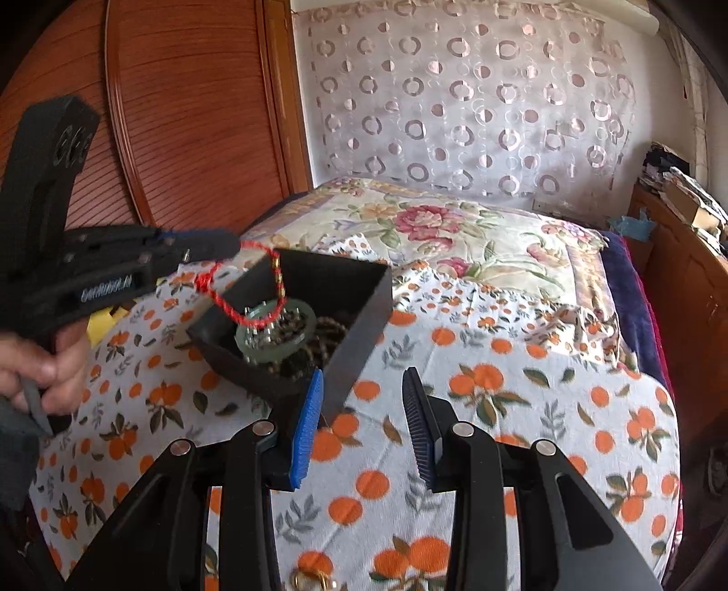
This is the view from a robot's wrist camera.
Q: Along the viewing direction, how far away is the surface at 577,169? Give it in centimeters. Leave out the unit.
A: 124.6
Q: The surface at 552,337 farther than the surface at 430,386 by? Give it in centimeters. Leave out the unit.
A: 26.4
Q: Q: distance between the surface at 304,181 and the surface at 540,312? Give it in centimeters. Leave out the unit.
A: 204.2
